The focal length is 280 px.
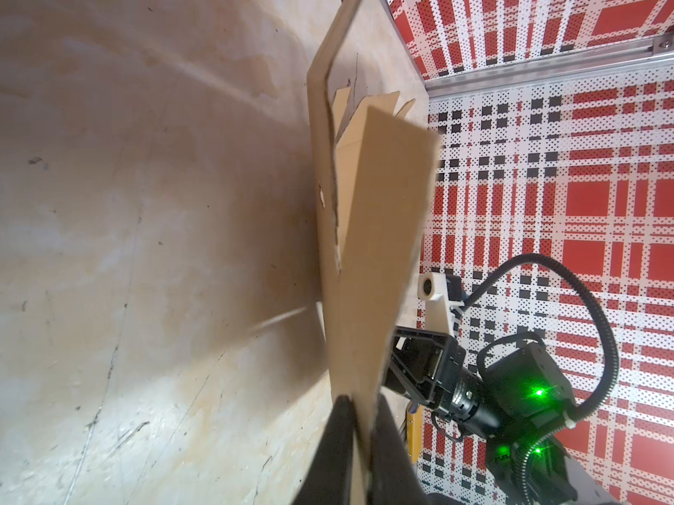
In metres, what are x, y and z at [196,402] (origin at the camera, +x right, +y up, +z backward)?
(-0.092, -0.093, -0.198)

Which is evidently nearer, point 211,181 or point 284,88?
point 211,181

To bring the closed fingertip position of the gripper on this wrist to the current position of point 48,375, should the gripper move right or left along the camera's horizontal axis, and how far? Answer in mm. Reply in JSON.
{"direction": "left", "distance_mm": 133}

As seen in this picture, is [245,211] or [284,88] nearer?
[245,211]

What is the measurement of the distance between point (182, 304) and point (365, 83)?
32.9 centimetres

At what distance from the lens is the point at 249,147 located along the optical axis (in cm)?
22.0

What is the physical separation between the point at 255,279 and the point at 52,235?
119 mm

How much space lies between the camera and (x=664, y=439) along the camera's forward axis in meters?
0.503

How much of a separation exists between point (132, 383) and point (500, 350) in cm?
71.5

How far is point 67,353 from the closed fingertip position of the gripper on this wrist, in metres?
0.138

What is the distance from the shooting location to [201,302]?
0.195 metres

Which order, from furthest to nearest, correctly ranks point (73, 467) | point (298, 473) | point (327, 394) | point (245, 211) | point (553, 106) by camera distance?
point (553, 106) > point (327, 394) > point (298, 473) > point (245, 211) > point (73, 467)

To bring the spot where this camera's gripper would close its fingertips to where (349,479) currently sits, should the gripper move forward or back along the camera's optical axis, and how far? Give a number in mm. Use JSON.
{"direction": "back", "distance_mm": 27}

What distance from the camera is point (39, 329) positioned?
5.26 inches

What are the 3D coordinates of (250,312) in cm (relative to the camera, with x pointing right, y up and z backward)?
(-6.7, -4.4, -23.2)

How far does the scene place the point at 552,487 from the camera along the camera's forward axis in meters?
0.279

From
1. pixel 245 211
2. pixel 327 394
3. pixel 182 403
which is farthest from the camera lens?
pixel 327 394

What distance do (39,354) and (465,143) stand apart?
0.759 meters

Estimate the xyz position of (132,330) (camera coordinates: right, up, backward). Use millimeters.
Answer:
(-109, -39, -163)

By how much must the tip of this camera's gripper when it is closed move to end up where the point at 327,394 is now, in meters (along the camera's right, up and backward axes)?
(-0.017, -0.107, -0.246)

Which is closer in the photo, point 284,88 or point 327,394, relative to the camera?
point 284,88

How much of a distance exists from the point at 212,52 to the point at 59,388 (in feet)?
0.624

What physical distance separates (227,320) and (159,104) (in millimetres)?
134

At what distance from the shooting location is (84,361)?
0.147 meters

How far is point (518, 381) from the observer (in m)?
0.285

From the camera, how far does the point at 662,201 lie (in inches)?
19.37

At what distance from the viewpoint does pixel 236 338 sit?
0.726 ft
